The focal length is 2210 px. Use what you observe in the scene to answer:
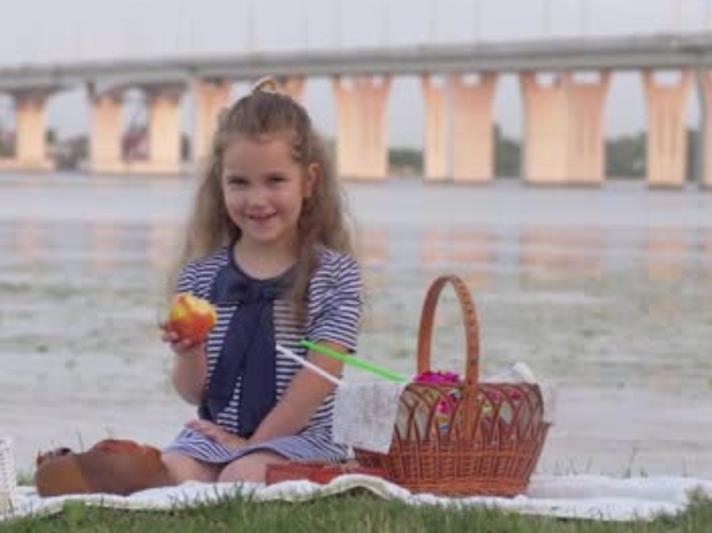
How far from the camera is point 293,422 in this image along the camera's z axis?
5.87 metres

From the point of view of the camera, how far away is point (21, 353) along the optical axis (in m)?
11.9

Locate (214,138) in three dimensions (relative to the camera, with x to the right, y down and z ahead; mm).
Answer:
(-397, -357, 6161)

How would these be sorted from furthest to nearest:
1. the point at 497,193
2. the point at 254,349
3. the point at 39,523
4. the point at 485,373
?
the point at 497,193 > the point at 485,373 > the point at 254,349 > the point at 39,523

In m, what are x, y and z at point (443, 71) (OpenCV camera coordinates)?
(3.15, -7.03, 79.77)

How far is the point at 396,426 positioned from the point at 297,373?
41 cm

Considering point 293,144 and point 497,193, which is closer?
point 293,144

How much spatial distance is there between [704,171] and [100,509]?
72.2m

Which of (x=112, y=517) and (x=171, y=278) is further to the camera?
(x=171, y=278)

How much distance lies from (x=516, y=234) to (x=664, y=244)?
3761 mm

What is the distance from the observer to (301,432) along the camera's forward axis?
595cm

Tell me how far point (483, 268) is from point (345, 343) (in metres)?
15.0

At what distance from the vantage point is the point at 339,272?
6.07 meters

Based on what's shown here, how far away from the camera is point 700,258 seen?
79.1ft

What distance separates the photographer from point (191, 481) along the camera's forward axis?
5.79m

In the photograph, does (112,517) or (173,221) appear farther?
(173,221)

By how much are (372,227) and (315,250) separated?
2618 cm

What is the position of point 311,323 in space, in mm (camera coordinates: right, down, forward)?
(-122, 155, 6028)

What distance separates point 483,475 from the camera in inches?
223

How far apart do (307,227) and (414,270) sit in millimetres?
14247

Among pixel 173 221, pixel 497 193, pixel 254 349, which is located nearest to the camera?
pixel 254 349

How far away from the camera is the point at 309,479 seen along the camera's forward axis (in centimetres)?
564

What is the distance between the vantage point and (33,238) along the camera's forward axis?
27.1m
